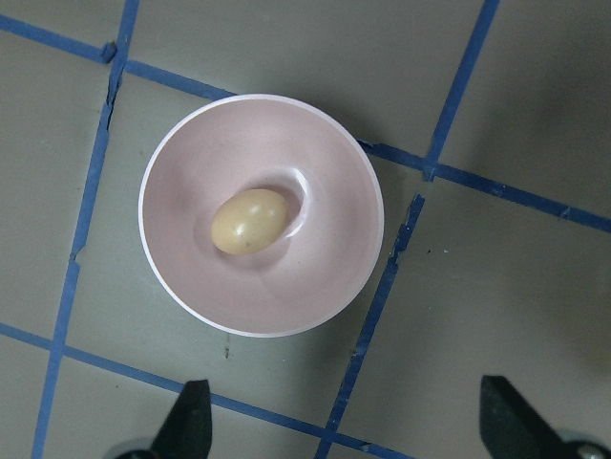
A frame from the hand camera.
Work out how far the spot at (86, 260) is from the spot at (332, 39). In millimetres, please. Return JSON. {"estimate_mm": 251}
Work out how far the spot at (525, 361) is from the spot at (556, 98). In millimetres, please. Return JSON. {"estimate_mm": 201}
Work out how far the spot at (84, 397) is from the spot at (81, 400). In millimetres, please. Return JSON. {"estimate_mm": 4}
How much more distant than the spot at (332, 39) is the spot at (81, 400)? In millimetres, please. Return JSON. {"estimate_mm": 76}
